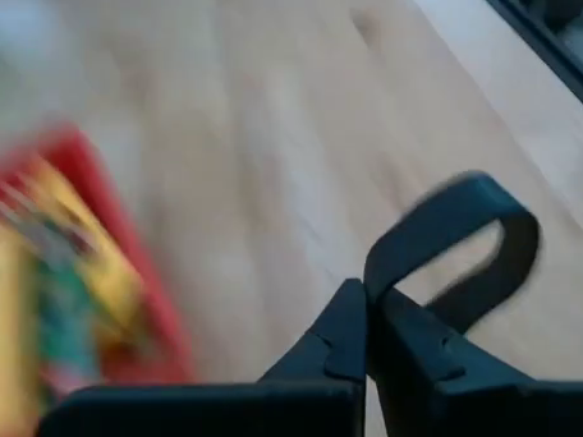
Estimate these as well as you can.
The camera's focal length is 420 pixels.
The z-distance from the camera to point 233,380 is 154 millimetres.
The z-distance from the camera to point 230,312 is 170 millimetres.
The vector from point 233,380 to point 133,68 has a length of 229 millimetres.
Subtracting the depth of point 391,270 from that of point 269,327 gives 71 millimetres.
Measured from the camera, point 137,267 is 130 millimetres away.
The distance from the camera to point 133,68 is 291 millimetres.
The camera sees point 264,331 at a depth of 163 millimetres.
